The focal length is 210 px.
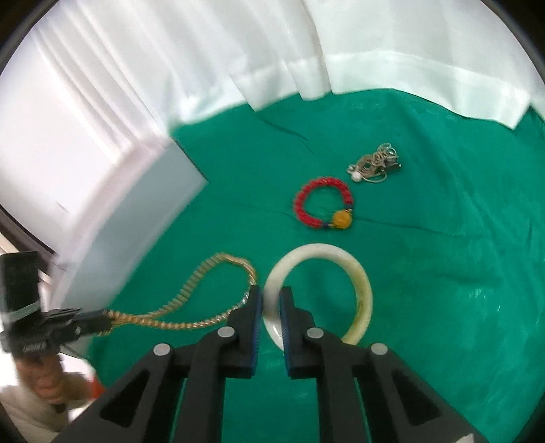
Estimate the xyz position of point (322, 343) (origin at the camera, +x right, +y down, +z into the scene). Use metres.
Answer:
(0.020, 0.041, 0.070)

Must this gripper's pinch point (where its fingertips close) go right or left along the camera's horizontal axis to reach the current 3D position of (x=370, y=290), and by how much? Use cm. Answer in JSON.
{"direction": "right", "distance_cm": 6.4}

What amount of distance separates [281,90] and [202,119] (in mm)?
293

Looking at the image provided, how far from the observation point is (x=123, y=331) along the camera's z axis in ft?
0.749

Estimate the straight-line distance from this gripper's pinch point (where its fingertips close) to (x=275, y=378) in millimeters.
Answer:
78

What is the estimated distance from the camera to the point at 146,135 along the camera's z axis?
0.745 meters

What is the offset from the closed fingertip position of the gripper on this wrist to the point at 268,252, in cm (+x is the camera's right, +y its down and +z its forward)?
(-0.3, -1.9, 8.1)

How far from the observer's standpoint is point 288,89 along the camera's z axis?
1.307 feet

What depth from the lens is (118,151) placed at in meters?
0.852

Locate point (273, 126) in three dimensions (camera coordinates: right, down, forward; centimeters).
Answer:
(0.7, -20.1, 35.1)

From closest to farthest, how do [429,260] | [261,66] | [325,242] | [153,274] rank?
[429,260] → [325,242] → [153,274] → [261,66]

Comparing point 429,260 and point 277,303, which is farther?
point 429,260

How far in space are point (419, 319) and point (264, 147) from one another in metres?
0.312

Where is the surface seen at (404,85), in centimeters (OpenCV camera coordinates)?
(25.1, -27.9, 25.2)

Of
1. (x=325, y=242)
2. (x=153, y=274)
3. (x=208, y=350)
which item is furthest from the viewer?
(x=153, y=274)

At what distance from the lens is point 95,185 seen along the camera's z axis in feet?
2.741

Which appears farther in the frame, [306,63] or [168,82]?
[168,82]

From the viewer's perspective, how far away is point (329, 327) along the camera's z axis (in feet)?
0.481

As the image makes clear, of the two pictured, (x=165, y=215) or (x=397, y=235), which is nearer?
(x=397, y=235)

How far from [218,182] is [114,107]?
79.3 cm

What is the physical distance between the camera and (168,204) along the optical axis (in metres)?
0.304

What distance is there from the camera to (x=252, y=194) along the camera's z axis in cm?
26.8

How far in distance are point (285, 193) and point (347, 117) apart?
17.8cm

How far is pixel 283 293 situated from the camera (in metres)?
0.109

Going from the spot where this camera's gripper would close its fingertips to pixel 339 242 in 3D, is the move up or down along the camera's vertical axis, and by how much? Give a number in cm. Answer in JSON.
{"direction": "up", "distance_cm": 2.9}

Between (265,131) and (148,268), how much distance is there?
307mm

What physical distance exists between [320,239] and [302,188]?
6.8 centimetres
